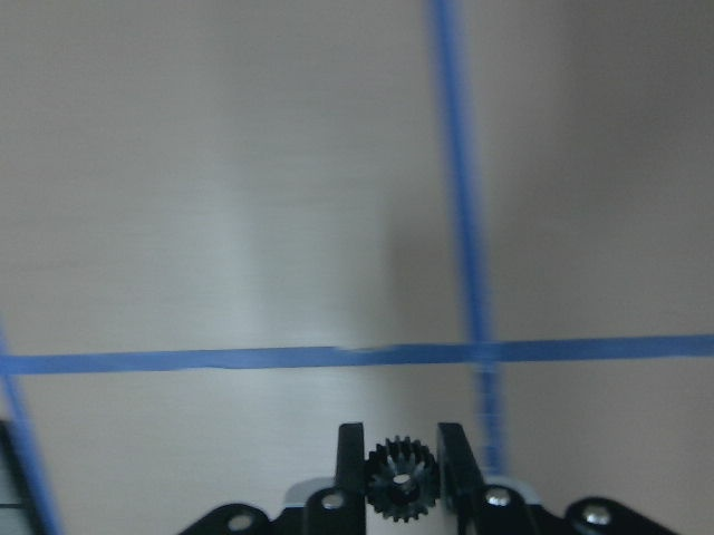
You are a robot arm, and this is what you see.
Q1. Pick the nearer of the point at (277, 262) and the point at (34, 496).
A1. point at (277, 262)

